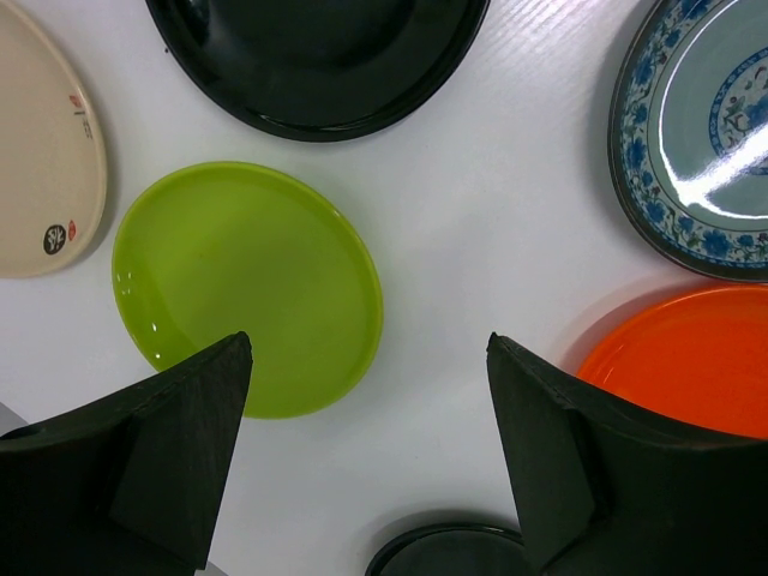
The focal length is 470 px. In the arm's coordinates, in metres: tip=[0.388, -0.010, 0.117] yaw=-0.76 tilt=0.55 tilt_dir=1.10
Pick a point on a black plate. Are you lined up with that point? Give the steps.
Black plate: at (313, 71)
Going straight down, the gripper lands at: (409, 255)
Error right in the image ≈ -0.042 m
Error up in the image ≈ 0.089 m
Image right, in the arm's axes = (cos(yaw), sin(yaw)) = (cos(-0.76), sin(-0.76)) = (0.725, -0.689)
Image up, in the arm's axes = (-sin(yaw), cos(yaw)) = (0.689, 0.725)
Move = error right × image right + error up × image up = -0.042 × (0.725, -0.689) + 0.089 × (0.689, 0.725) = (0.031, 0.093) m
Goal = tip + move = (0.388, -0.010) + (0.031, 0.093) = (0.419, 0.083) m
Length of the move = √(0.031² + 0.093²) = 0.098 m
Lined up (within 0.02 m)? 0.098 ≥ 0.02, so no
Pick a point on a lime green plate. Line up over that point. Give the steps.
Lime green plate: at (231, 246)
Going straight down, the gripper lands at: (409, 255)
Error right in the image ≈ -0.095 m
Error up in the image ≈ 0.005 m
Image right, in the arm's axes = (cos(yaw), sin(yaw)) = (cos(-0.76), sin(-0.76)) = (0.725, -0.689)
Image up, in the arm's axes = (-sin(yaw), cos(yaw)) = (0.689, 0.725)
Move = error right × image right + error up × image up = -0.095 × (0.725, -0.689) + 0.005 × (0.689, 0.725) = (-0.065, 0.069) m
Goal = tip + move = (0.388, -0.010) + (-0.065, 0.069) = (0.323, 0.059) m
Length of the move = √((-0.065)² + 0.069²) = 0.095 m
Lined up before moving (within 0.02 m)? 0.095 ≥ 0.02, so no
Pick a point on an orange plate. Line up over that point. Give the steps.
Orange plate: at (689, 359)
Going straight down, the gripper lands at: (409, 255)
Error right in the image ≈ 0.148 m
Error up in the image ≈ -0.051 m
Image right, in the arm's axes = (cos(yaw), sin(yaw)) = (cos(-0.76), sin(-0.76)) = (0.725, -0.689)
Image up, in the arm's axes = (-sin(yaw), cos(yaw)) = (0.689, 0.725)
Move = error right × image right + error up × image up = 0.148 × (0.725, -0.689) + (-0.051) × (0.689, 0.725) = (0.072, -0.139) m
Goal = tip + move = (0.388, -0.010) + (0.072, -0.139) = (0.460, -0.149) m
Length of the move = √(0.072² + (-0.139)²) = 0.157 m
Lined up before moving (within 0.02 m)? 0.157 ≥ 0.02, so no
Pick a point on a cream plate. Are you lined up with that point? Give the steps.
Cream plate: at (52, 144)
Going straight down, the gripper lands at: (409, 255)
Error right in the image ≈ -0.187 m
Error up in the image ≈ 0.058 m
Image right, in the arm's axes = (cos(yaw), sin(yaw)) = (cos(-0.76), sin(-0.76)) = (0.725, -0.689)
Image up, in the arm's axes = (-sin(yaw), cos(yaw)) = (0.689, 0.725)
Move = error right × image right + error up × image up = -0.187 × (0.725, -0.689) + 0.058 × (0.689, 0.725) = (-0.096, 0.171) m
Goal = tip + move = (0.388, -0.010) + (-0.096, 0.171) = (0.292, 0.161) m
Length of the move = √((-0.096)² + 0.171²) = 0.196 m
Lined up (within 0.02 m)? 0.196 ≥ 0.02, so no
